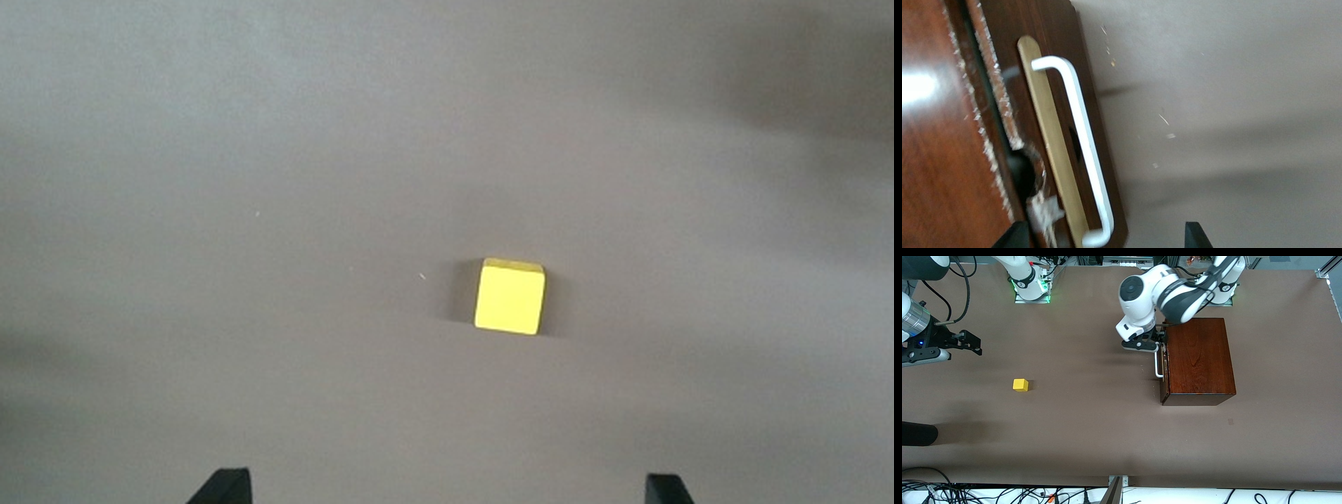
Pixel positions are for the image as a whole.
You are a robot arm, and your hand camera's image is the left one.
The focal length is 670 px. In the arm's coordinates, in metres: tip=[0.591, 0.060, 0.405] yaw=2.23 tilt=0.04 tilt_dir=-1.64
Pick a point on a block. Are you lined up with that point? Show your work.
Block: at (509, 297)
Spot straight below the gripper: (493, 280)
Error right in the picture: about 0.012 m
Error up in the picture: about -0.013 m
Picture right, in the arm's axes = (cos(yaw), sin(yaw)) = (cos(2.23), sin(2.23)) = (-0.612, 0.790)
Picture up, in the arm's axes = (-sin(yaw), cos(yaw)) = (-0.790, -0.612)
Move = error right * picture right + error up * picture up = 0.012 * (-0.612, 0.790) + (-0.013) * (-0.790, -0.612) = (0.003, 0.017) m
Goal = tip + move = (0.591, 0.060) + (0.003, 0.017) = (0.594, 0.077) m
Distance to move = sqrt(0.003^2 + 0.017^2) = 0.017 m
Lined up (within 0.02 m)? 0.017 < 0.02, so yes
